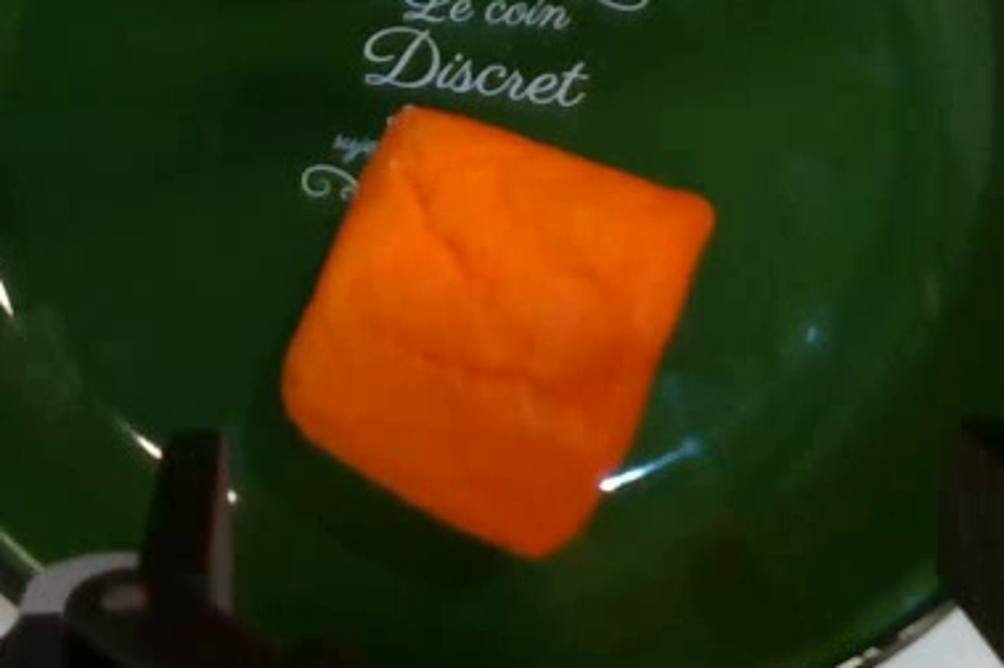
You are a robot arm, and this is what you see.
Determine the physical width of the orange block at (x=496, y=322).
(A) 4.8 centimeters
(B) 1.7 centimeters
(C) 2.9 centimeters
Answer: A
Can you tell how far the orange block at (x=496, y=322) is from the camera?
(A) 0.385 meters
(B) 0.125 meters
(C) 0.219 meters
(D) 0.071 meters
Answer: C
